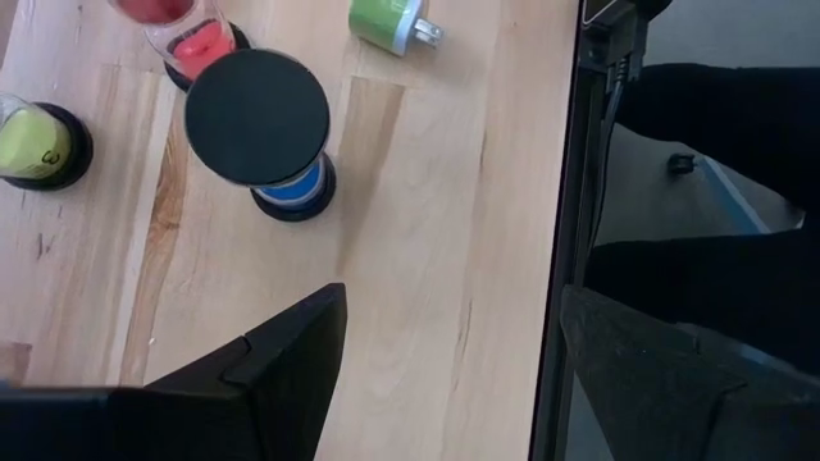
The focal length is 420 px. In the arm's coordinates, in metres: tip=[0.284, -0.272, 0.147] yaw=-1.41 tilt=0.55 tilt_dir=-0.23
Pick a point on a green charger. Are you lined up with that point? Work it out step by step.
Green charger: at (386, 21)
Going straight down, the gripper lands at: (379, 302)
Gap right in the image ≈ -0.003 m
Gap up in the image ≈ 0.148 m
Image right, in the arm's axes = (cos(yaw), sin(yaw)) = (cos(-1.41), sin(-1.41)) = (0.160, -0.987)
Image up, in the arm's axes = (-sin(yaw), cos(yaw)) = (0.987, 0.160)
Move = gap right * image right + gap up * image up = -0.003 * (0.160, -0.987) + 0.148 * (0.987, 0.160) = (0.146, 0.027) m
Target = tip + move = (0.284, -0.272) + (0.146, 0.027) = (0.430, -0.245) m
Distance to move = sqrt(0.146^2 + 0.027^2) = 0.148 m
Lined up (within 0.02 m)? 0.148 >= 0.02, so no
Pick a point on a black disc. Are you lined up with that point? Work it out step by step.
Black disc: at (258, 110)
Going straight down, the gripper lands at: (379, 302)
Gap right in the image ≈ -0.056 m
Gap up in the image ≈ 0.064 m
Image right, in the arm's axes = (cos(yaw), sin(yaw)) = (cos(-1.41), sin(-1.41)) = (0.160, -0.987)
Image up, in the arm's axes = (-sin(yaw), cos(yaw)) = (0.987, 0.160)
Move = gap right * image right + gap up * image up = -0.056 * (0.160, -0.987) + 0.064 * (0.987, 0.160) = (0.054, 0.066) m
Target = tip + move = (0.284, -0.272) + (0.054, 0.066) = (0.338, -0.206) m
Distance to move = sqrt(0.054^2 + 0.066^2) = 0.085 m
Lined up (within 0.02 m)? 0.085 >= 0.02, so no
